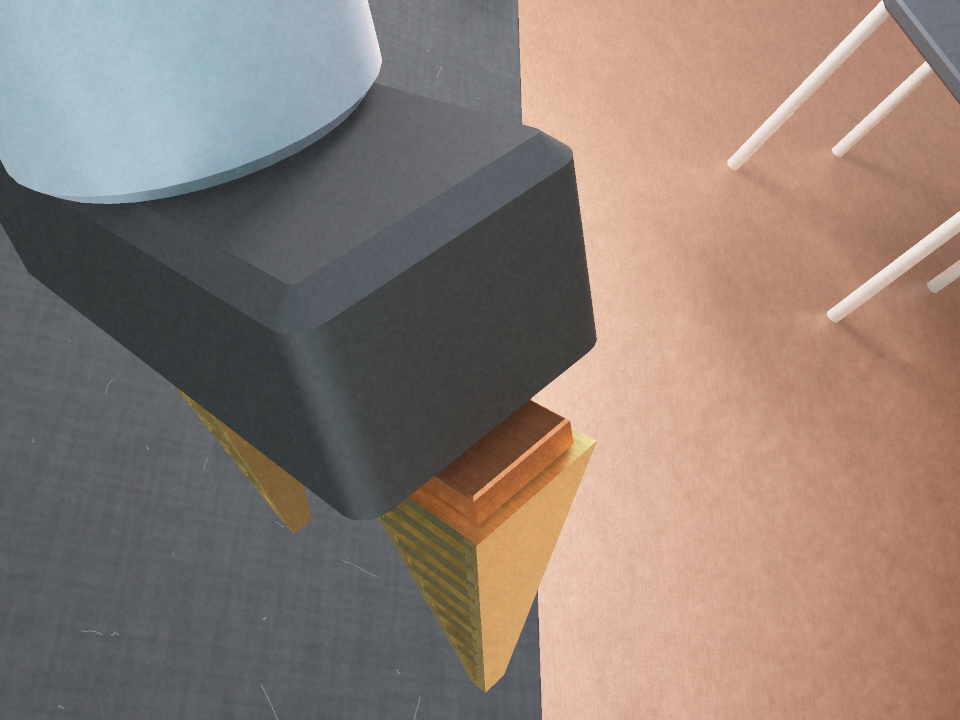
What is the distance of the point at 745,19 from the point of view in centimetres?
238.1

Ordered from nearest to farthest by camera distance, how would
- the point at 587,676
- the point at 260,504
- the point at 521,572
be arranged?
the point at 521,572, the point at 260,504, the point at 587,676

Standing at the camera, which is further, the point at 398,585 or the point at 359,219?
the point at 398,585

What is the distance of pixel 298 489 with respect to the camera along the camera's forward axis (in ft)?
0.854

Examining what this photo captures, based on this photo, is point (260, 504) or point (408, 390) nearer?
point (408, 390)

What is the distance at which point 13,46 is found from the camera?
0.412 feet

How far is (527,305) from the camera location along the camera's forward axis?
0.464 ft

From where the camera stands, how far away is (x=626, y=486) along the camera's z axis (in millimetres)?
1448

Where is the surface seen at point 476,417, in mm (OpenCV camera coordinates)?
(-1, 8, 143)

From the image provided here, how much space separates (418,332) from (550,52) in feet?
6.280

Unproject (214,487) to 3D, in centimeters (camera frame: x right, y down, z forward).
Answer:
(-13.9, 6.7, 50.6)

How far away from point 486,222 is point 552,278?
0.018 metres

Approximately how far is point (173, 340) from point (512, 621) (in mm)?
86

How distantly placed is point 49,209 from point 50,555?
0.336 m

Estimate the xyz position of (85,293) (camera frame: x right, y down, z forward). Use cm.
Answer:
(-7.4, -1.2, 18.1)

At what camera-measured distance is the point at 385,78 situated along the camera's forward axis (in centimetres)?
73.1

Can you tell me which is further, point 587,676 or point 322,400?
point 587,676

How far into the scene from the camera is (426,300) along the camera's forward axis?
0.416ft

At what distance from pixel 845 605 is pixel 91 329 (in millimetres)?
1334

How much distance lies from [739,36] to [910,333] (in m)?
0.833

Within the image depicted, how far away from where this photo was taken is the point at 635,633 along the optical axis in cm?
132.1

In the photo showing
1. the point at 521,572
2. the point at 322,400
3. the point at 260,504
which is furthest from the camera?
the point at 260,504

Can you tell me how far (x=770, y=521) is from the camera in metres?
1.544
